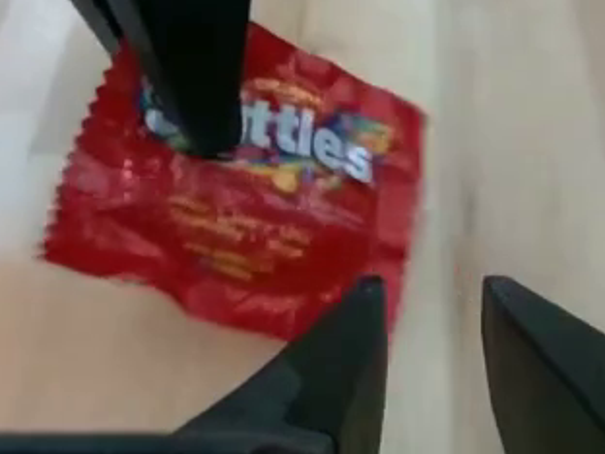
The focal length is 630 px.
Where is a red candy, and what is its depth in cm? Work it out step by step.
Pixel: (249, 233)
Opposite edges: (202, 317), (300, 51)
Apparent span = √((300 - 202)² + (317 - 51)²) = 283 px
True span ≈ 6.6 cm
Distance = focal length · true span / apparent span = 630 · 6.6 / 283 = 14.7 cm
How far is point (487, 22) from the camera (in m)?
0.198
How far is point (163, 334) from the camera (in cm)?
16.1
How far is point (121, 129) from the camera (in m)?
0.138
